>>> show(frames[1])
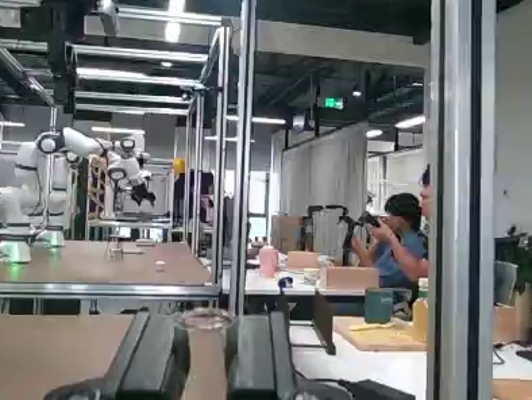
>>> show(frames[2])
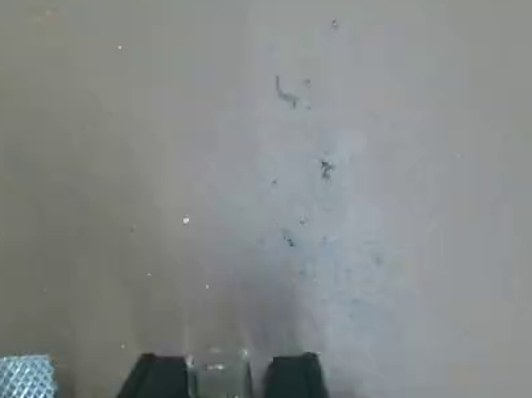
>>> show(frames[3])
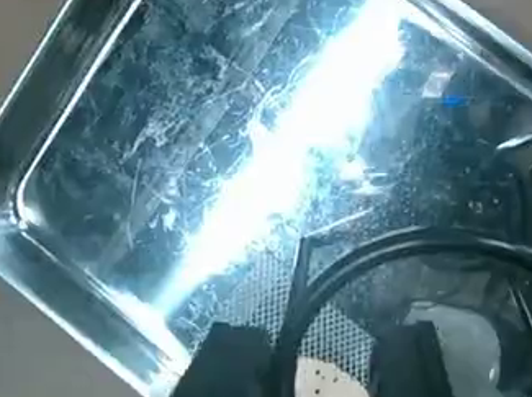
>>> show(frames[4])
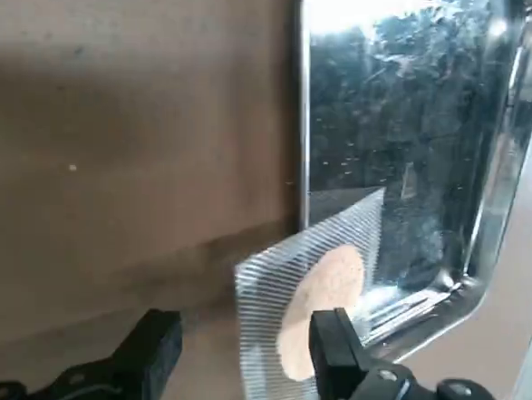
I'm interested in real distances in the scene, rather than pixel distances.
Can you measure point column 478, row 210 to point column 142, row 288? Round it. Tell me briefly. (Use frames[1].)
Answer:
Roughly 1.9m.
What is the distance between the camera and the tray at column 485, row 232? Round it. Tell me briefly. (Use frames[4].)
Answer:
Depth: 0.3m.
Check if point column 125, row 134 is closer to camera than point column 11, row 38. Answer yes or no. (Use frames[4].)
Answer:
no
